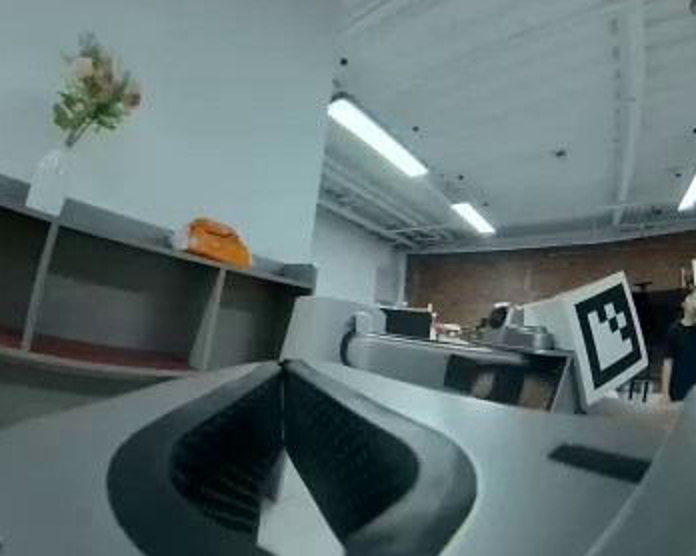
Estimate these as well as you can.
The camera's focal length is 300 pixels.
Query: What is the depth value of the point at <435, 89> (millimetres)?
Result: approx. 2087 millimetres
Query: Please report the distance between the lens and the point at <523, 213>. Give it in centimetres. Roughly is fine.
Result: approx. 399 centimetres
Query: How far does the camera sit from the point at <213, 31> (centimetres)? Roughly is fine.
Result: approx. 62 centimetres
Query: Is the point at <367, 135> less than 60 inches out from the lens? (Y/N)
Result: N
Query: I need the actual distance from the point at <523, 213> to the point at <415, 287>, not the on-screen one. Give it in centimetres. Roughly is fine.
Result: approx. 203 centimetres
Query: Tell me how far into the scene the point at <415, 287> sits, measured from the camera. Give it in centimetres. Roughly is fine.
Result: approx. 518 centimetres
